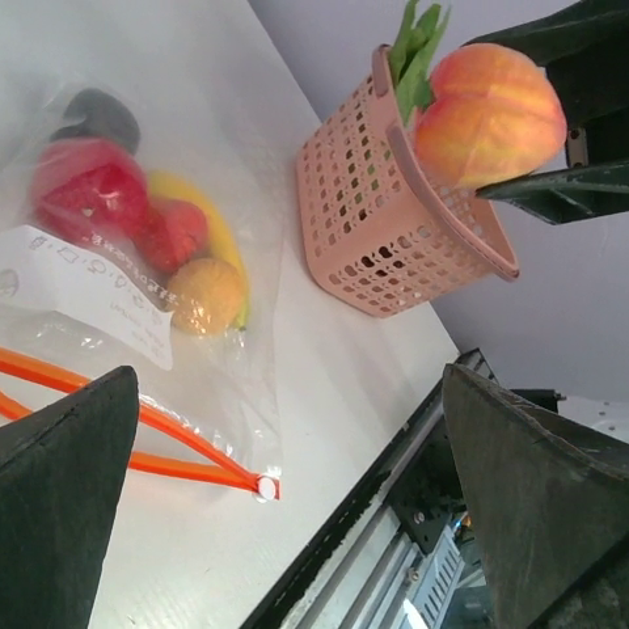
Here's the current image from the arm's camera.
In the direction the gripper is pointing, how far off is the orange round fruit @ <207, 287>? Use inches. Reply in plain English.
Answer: The orange round fruit @ <207, 287> lies ahead of the gripper tips, along the gripper axis, by 7.1 inches.
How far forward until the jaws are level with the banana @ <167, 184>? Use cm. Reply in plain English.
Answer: Measured along the approach axis, the fingertips are short of the banana @ <167, 184> by 27.8 centimeters.
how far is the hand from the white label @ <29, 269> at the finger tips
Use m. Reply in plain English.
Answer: The straight-line distance between the gripper tips and the white label @ <29, 269> is 0.184 meters.
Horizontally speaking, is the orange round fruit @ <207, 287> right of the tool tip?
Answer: no
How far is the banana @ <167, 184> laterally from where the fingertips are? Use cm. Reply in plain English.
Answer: To line the gripper up with the banana @ <167, 184>, it needs to move 10.6 centimeters left.
